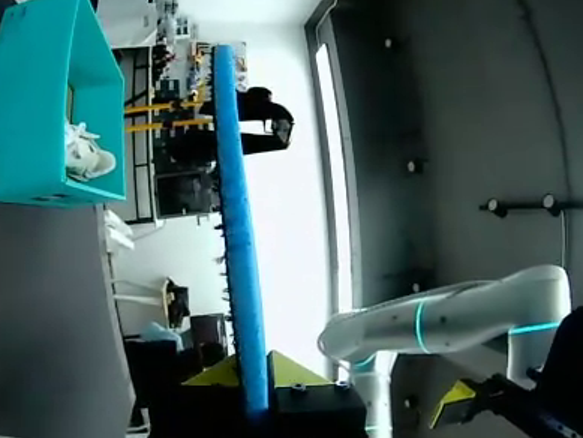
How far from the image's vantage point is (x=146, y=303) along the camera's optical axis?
277.6 cm

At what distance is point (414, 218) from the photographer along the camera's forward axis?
3340 mm

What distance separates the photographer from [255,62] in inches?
129.50

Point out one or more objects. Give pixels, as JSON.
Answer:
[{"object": "insole", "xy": [236, 239]}]

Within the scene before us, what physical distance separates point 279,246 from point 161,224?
4.109ft

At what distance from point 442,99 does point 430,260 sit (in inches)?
63.22

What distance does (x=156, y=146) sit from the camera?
2559 mm

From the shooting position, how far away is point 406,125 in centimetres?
328.7

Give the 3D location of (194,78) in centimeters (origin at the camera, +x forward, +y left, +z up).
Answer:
(300.6, 99.8, 149.6)

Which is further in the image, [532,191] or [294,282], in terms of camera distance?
[294,282]

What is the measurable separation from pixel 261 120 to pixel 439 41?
1928 millimetres

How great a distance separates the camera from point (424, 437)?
2893 millimetres

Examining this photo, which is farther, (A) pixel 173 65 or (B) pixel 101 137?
(A) pixel 173 65

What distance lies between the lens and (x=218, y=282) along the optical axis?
10.214 feet

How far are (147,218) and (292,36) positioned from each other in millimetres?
2731

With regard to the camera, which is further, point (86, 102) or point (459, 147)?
point (459, 147)

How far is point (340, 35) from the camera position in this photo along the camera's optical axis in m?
3.18

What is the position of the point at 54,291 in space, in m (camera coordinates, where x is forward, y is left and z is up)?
(0.462, 0.442, -0.135)
